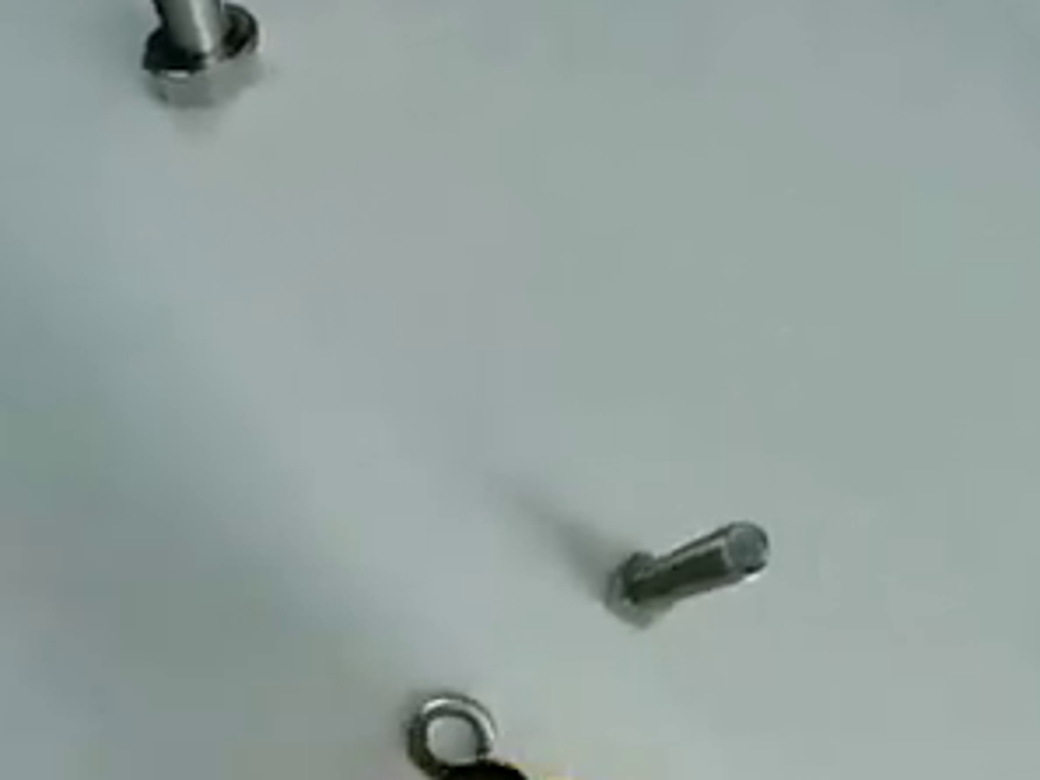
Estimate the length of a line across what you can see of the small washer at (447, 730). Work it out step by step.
Physical size ≈ 1.9 cm
Opposite edges: (406, 745), (489, 717)
Size in the image = √((489 - 406)² + (745 - 717)²) = 88 px
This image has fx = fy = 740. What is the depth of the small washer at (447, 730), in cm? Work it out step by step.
Distance = focal length · physical size / size in the image = 740 · 1.9 / 88 = 16.0 cm
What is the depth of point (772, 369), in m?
0.18
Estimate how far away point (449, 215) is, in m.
0.19
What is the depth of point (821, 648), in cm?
16.0
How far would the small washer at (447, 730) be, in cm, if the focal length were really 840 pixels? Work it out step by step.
Distance = focal length · physical size / size in the image = 840 · 1.9 / 88 = 18.1 cm
